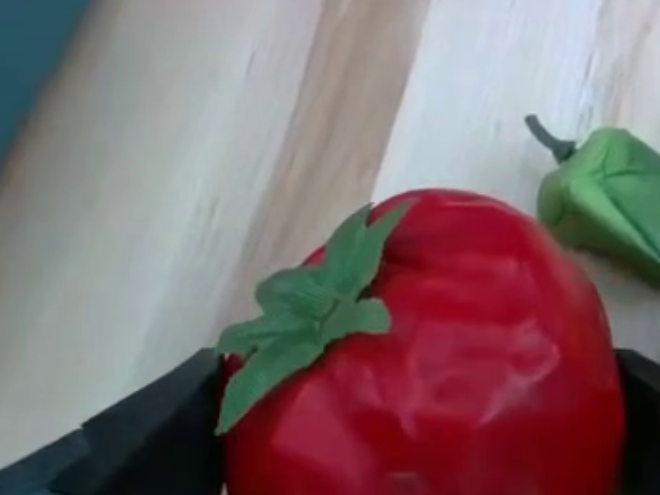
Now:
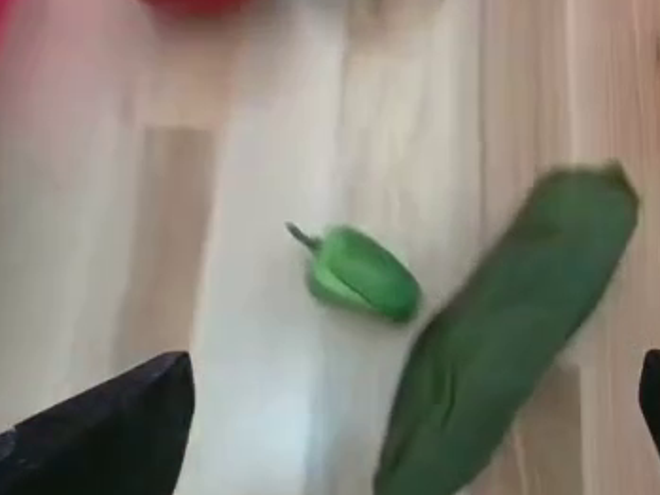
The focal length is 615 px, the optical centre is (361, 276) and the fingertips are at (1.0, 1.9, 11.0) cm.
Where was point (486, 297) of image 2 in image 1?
out of view
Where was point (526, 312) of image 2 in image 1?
out of view
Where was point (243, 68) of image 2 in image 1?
out of view
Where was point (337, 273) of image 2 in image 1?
[609, 191]
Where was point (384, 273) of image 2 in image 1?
out of view
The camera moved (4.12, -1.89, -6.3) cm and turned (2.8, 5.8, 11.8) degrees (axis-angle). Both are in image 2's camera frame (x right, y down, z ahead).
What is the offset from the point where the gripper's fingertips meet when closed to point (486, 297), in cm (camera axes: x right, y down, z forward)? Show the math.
Same point in image 1: out of view, so can't triangulate
Estimated depth: about 17.8 cm
Right of the camera = (x - centre x) * depth / focal length = (486 - 361) * 17.8 / 615 = 3.6 cm
Down from the camera = (y - centre y) * depth / focal length = (297 - 276) * 17.8 / 615 = 0.6 cm
From the fingertips = (right, down, depth) - fingertips = (3.6, 0.6, 17.8) - (1.0, 1.9, 11.0) = (2.6, -1.3, 6.8) cm
Between the fingers? no
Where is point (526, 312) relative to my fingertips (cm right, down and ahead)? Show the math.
Same point in image 1: out of view, so can't triangulate
Estimated depth: about 17.5 cm
Right of the camera = (x - centre x) * depth / focal length = (526 - 361) * 17.5 / 615 = 4.7 cm
Down from the camera = (y - centre y) * depth / focal length = (312 - 276) * 17.5 / 615 = 1.0 cm
From the fingertips = (right, down, depth) - fingertips = (4.7, 1.0, 17.5) - (1.0, 1.9, 11.0) = (3.7, -0.9, 6.5) cm
Between the fingers? no
